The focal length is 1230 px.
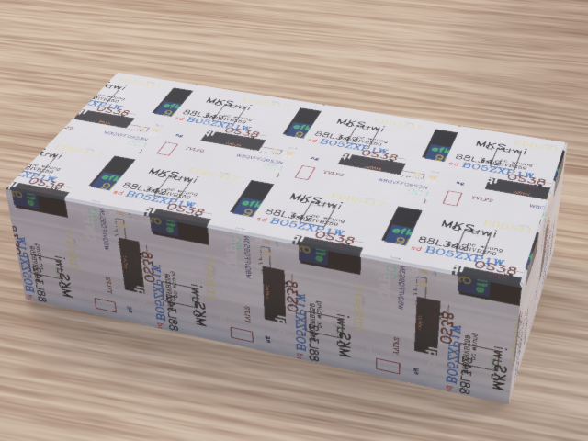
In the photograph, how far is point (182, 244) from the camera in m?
0.41

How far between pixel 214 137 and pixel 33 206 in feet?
0.23

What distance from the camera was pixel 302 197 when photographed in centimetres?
41.0

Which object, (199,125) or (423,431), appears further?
(199,125)

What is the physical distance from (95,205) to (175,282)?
1.48 inches

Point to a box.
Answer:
(296,230)

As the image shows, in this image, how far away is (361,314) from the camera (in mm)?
397

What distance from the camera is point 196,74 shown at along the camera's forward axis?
1.920 ft

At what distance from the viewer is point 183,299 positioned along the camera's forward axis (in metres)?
0.42

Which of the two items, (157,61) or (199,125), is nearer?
(199,125)

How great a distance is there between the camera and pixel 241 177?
420 mm

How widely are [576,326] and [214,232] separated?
0.13 meters

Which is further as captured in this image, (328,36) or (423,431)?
(328,36)

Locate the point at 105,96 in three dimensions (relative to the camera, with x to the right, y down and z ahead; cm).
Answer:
(-7.2, -4.7, 46.8)

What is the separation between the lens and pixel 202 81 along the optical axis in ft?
1.90

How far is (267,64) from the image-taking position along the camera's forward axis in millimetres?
592

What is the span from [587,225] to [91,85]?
0.24 meters

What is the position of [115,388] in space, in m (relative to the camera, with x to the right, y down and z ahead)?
(-0.059, 0.056, 0.408)
